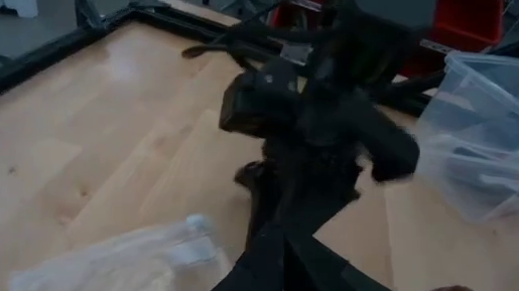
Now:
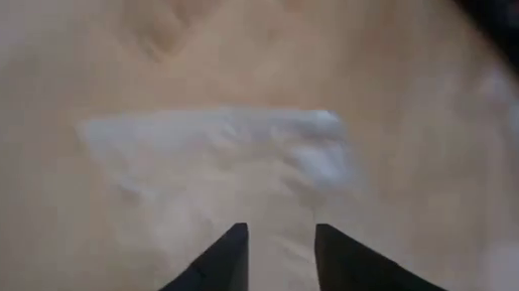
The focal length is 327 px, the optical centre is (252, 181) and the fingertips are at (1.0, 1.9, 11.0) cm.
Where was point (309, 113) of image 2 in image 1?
[182, 221]
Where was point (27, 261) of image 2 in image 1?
out of view
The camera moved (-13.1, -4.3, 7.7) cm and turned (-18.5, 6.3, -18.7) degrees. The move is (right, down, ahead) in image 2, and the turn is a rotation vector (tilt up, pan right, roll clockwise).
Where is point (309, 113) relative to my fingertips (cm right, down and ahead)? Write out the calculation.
Same point in image 1: (182, 221)
Lens distortion: small
Corrected for the turn = (182, 221) rotated by (18.5, -6.3, 18.7) degrees = (149, 83)
Parallax in x = 149 - 309 = -160 px
Pixels from centre = 149 - 252 = -103 px
Depth = (focal length · move right - pixels from centre · move ahead) / parallax = (327 · (-13.1) - (-103) · 7.7) / (-160) = (-4283.7 - (-793.1)) / (-160) = -3490.6 / (-160) = 21.8 cm
Right of the camera = (x - centre x) · depth / focal length = (309 - 252) · 21.8 / 327 = 3.8 cm
Down from the camera = (y - centre y) · depth / focal length = (113 - 181) · 21.8 / 327 = -4.5 cm
From the fingertips = (right, down, depth) - fingertips = (3.8, -4.5, 21.8) - (1.0, 1.9, 11.0) = (2.8, -6.4, 10.8) cm
Is that point where the fingertips would close? no
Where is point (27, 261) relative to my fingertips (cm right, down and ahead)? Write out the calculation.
Same point in image 1: out of view, so can't triangulate
Estimated depth ≈ 11.6 cm
Right of the camera = (x - centre x) · depth / focal length = (27 - 252) · 11.6 / 327 = -8.0 cm
Down from the camera = (y - centre y) · depth / focal length = (261 - 181) · 11.6 / 327 = 2.8 cm
From the fingertips = (right, down, depth) - fingertips = (-8.0, 2.8, 11.6) - (1.0, 1.9, 11.0) = (-9.0, 0.9, 0.6) cm
Is that point where the fingertips would close? no
